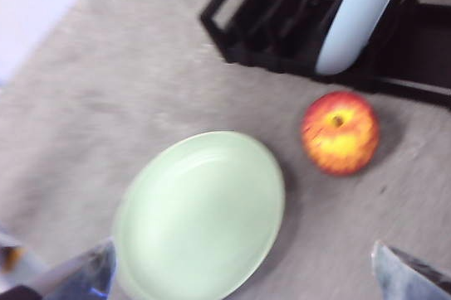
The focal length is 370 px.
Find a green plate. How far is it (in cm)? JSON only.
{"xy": [199, 215], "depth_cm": 42.2}
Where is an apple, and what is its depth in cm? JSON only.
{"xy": [339, 124], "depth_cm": 33.5}
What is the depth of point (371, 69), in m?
0.385
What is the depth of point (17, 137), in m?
0.642
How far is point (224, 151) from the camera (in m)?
0.441
